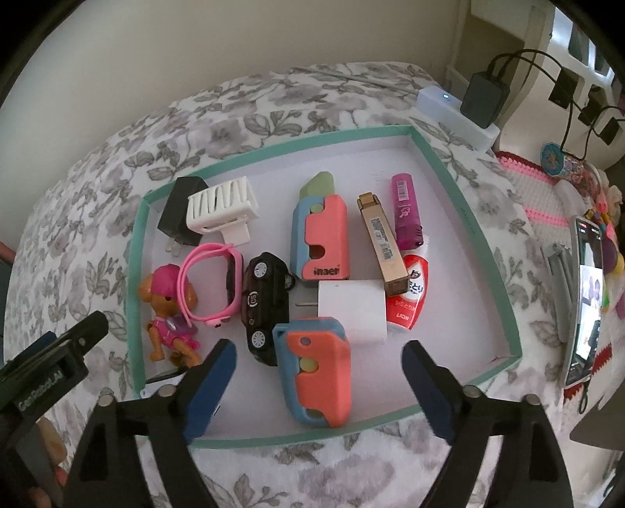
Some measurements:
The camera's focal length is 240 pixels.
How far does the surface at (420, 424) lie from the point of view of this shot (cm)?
13.6 centimeters or so.

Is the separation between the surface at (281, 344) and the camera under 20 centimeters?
yes

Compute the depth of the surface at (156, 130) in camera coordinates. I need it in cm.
Somewhere near 28.4 centimeters.

